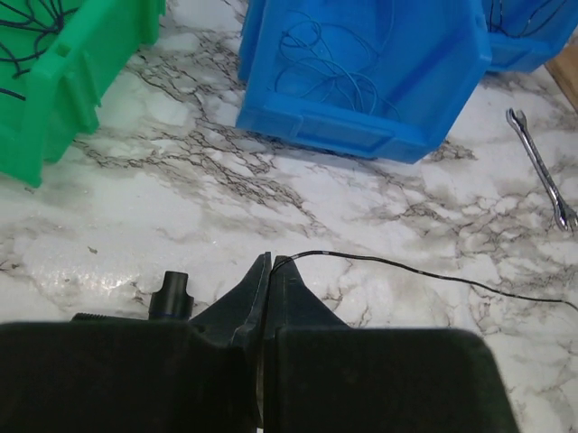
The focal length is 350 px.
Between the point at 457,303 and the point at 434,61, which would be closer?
the point at 434,61

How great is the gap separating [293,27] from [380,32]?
0.309 feet

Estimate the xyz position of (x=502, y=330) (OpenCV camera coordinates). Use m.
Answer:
(0.188, 0.098, 0.312)

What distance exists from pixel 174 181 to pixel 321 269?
0.411ft

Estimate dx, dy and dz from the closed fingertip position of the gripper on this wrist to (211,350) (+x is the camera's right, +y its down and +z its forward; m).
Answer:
(-0.003, -0.004, -0.108)

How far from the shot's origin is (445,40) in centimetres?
25.8

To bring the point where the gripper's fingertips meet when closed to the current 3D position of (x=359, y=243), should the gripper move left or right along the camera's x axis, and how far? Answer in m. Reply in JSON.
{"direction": "right", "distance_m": 0.062}

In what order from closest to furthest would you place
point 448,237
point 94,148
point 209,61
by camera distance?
point 94,148 < point 209,61 < point 448,237

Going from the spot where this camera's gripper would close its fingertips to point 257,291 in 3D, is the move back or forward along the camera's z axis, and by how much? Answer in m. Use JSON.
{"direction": "back", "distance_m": 0.049}

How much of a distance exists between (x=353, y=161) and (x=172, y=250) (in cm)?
16.8

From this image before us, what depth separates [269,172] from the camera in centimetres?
27.9

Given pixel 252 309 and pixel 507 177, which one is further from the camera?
pixel 507 177

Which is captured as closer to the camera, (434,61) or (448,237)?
(434,61)

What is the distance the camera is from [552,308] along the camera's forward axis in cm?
33.9

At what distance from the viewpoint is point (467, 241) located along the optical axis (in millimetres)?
327

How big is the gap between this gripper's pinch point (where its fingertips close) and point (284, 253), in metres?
0.115

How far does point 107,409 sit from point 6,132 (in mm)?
210

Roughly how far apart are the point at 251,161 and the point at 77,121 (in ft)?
0.390

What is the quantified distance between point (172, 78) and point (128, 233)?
126 mm

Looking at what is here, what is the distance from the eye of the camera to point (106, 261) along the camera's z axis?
0.223 meters

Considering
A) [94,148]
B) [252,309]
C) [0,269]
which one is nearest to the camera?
[252,309]

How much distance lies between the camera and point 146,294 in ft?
0.738

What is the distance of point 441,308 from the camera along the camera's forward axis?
297 mm

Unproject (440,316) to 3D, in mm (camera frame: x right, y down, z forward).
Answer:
(125, 80, 294)

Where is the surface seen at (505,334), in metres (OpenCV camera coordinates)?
(0.190, 0.101, 0.312)

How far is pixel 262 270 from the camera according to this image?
122mm

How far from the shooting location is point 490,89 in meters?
0.403
